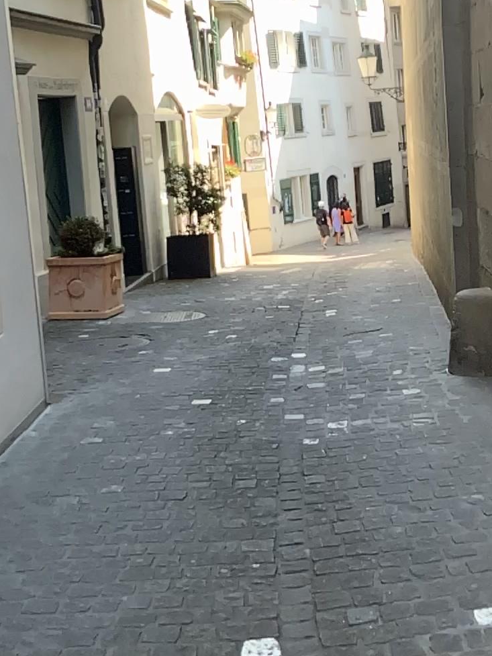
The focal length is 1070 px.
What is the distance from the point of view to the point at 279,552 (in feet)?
11.7

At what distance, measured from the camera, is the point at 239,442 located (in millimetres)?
4855

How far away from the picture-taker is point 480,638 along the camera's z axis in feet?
9.29

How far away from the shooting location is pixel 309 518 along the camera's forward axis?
387cm

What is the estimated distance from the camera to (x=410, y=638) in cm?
289

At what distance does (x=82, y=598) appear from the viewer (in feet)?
10.9
